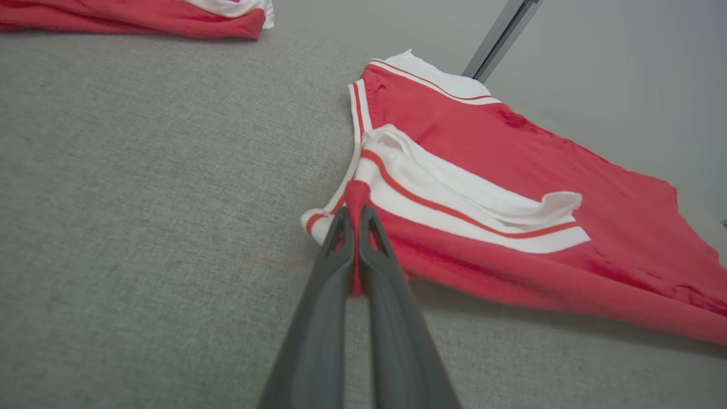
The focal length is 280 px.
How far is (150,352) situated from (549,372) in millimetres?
187

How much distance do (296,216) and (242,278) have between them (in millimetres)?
41

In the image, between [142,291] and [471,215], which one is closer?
[142,291]

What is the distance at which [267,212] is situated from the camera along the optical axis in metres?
0.145

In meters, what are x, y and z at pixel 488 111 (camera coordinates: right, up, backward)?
(0.137, 0.093, -0.305)

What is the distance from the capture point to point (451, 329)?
0.141 m

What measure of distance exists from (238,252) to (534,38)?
2.468 feet

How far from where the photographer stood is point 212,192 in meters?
0.143

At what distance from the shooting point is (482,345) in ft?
0.464

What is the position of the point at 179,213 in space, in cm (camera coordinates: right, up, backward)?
(-8.7, -0.8, -13.1)

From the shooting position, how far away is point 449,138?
239mm

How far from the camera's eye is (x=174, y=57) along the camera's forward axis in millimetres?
198

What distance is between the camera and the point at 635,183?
31.6 cm

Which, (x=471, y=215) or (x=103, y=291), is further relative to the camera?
(x=471, y=215)

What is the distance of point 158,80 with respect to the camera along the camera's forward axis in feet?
0.585

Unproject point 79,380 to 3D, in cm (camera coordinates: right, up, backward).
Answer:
(-9.8, -6.4, -9.0)

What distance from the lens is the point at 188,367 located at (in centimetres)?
10.1

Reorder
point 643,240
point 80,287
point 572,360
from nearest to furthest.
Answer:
1. point 80,287
2. point 572,360
3. point 643,240

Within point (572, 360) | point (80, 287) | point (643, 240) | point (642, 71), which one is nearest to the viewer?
point (80, 287)

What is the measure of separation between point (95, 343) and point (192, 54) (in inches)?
7.79

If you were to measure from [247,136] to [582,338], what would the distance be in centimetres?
23.8

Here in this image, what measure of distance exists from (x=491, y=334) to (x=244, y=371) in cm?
12.0

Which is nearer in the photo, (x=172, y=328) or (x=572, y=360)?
(x=172, y=328)
